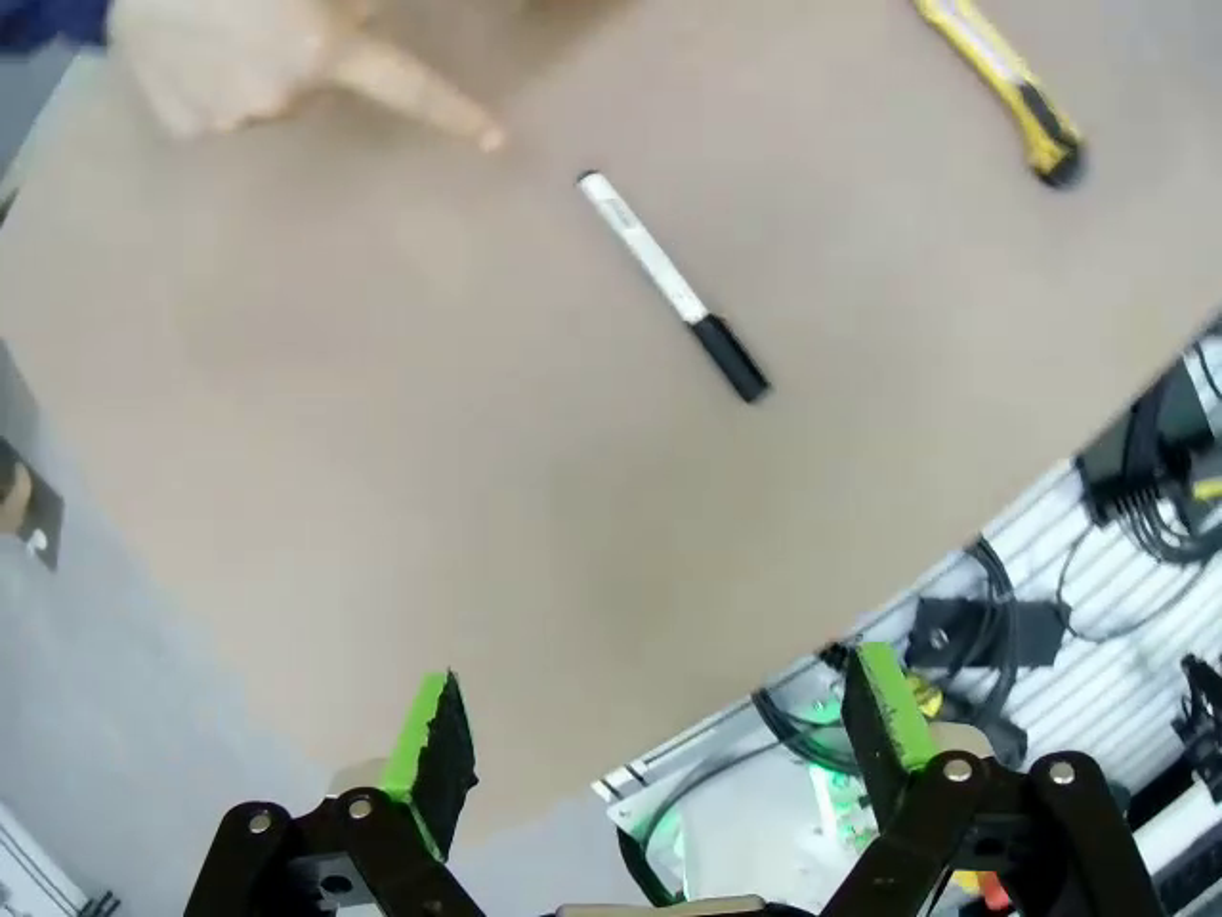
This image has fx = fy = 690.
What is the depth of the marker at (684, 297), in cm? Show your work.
Physical size ≈ 13.9 cm
Opposite edges: (588, 173), (761, 396)
Size in the image = √((761 - 588)² + (396 - 173)²) = 282 px
Distance = focal length · physical size / size in the image = 690 · 13.9 / 282 = 34.0 cm
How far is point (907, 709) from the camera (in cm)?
10.8
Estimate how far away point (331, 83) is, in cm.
31.7
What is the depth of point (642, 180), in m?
0.318
